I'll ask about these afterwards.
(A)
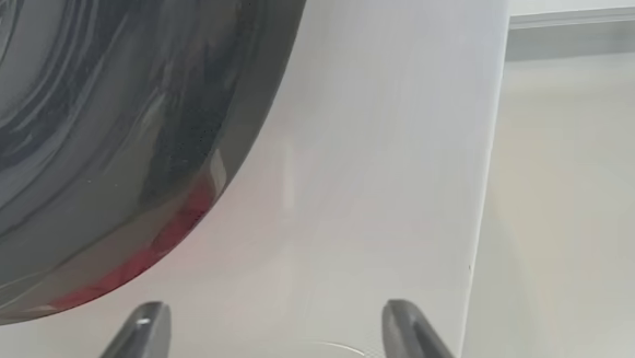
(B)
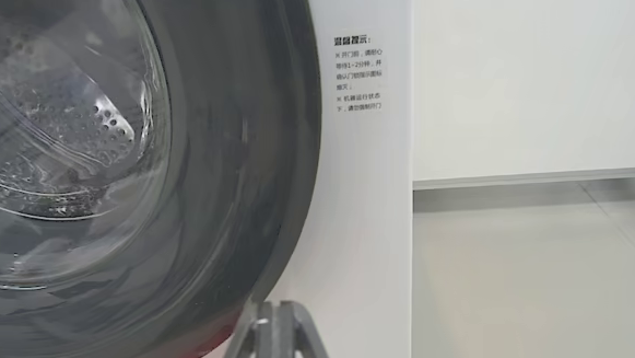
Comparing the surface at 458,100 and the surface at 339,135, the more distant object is the surface at 458,100.
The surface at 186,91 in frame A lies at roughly 9.1 inches from the camera.
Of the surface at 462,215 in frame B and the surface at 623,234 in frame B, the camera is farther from the surface at 462,215 in frame B.
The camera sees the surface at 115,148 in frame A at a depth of 9.8 inches.
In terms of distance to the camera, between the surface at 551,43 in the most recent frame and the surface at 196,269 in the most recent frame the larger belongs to the surface at 551,43 in the most recent frame.
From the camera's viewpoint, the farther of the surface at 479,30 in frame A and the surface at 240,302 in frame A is the surface at 240,302 in frame A.
